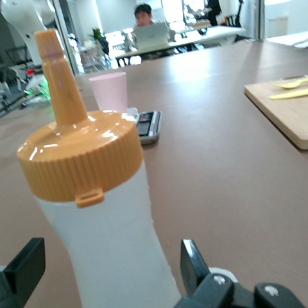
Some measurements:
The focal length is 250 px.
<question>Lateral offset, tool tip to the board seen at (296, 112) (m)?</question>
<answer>0.297 m to the right</answer>
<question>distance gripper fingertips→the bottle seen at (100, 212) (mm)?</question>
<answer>about 82 mm</answer>
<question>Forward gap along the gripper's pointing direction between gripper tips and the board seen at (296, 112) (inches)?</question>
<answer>about 10.5 in</answer>
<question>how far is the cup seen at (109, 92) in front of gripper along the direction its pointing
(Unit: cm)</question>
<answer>about 35.1 cm</answer>
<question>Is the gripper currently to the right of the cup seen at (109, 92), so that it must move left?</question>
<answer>yes</answer>
